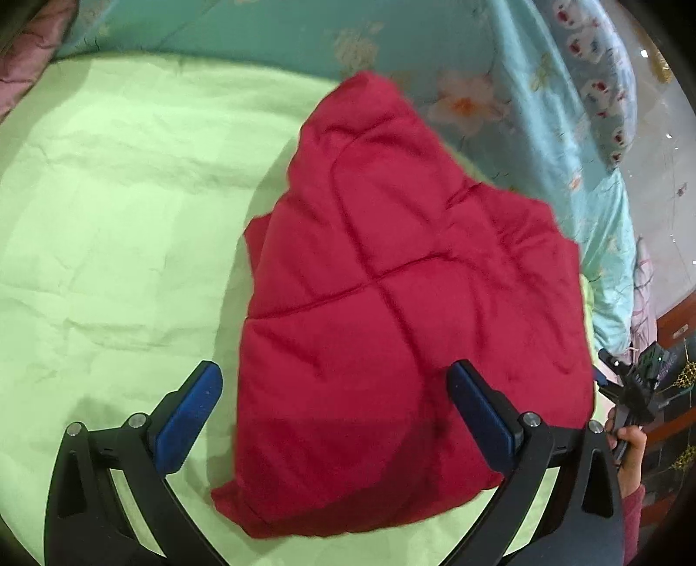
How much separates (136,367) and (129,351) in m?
0.011

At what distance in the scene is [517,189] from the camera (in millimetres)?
374

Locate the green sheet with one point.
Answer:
(108, 209)

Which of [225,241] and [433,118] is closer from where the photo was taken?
[225,241]

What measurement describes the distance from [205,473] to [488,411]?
151 mm

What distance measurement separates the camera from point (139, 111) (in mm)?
162

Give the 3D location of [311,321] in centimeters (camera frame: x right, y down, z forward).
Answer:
(-1.1, 1.6, 11.5)

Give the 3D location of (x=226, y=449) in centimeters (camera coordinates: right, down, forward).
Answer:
(-6.5, 9.7, 12.8)

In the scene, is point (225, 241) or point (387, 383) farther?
point (225, 241)

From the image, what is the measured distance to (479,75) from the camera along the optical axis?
0.214 meters

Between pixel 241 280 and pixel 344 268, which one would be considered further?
pixel 241 280

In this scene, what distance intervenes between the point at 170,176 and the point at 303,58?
7.88 inches

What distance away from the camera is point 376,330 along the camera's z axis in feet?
0.376

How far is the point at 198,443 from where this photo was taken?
121 millimetres

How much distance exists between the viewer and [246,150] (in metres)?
0.203

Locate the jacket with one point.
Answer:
(391, 314)

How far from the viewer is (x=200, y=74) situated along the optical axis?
0.647 ft

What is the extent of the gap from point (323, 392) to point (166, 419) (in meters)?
0.064

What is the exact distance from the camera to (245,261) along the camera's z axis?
0.181 metres
